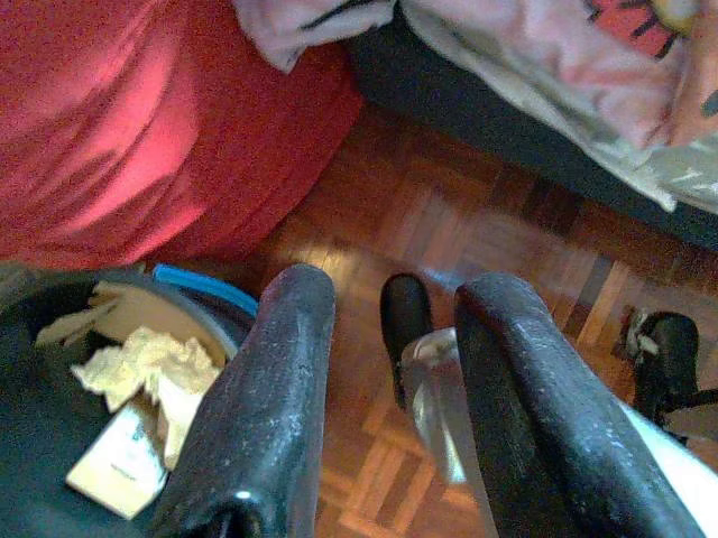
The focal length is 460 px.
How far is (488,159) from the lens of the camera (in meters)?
0.627

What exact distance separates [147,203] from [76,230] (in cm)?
6.1

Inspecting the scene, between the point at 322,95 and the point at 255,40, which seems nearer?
the point at 255,40

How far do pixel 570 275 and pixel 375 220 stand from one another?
0.285 meters

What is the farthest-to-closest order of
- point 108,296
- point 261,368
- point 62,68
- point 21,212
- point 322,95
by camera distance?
point 322,95, point 108,296, point 21,212, point 62,68, point 261,368

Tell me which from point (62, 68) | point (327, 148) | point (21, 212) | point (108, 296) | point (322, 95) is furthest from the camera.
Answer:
point (327, 148)

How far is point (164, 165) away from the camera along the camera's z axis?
333mm

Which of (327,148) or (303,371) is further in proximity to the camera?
(327,148)

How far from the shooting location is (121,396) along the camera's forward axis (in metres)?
0.532

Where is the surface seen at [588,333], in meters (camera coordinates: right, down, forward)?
(0.321, 0.094, 0.626)

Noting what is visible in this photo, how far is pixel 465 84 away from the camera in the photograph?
0.418 meters

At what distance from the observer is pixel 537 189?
0.625 m

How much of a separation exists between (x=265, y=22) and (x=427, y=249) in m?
0.380

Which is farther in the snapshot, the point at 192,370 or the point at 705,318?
the point at 705,318

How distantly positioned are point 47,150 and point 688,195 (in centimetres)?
47.9

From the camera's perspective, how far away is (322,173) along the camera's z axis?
25.46 inches

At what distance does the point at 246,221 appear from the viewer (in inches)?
20.48

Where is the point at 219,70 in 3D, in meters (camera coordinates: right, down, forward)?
(-0.109, -0.153, 0.349)

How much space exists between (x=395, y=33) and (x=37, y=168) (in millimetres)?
305

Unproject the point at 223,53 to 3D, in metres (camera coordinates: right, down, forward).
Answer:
(-0.104, -0.165, 0.346)

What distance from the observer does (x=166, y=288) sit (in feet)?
1.237

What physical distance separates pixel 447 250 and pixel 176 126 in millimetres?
412

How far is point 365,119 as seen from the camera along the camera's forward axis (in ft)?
2.089
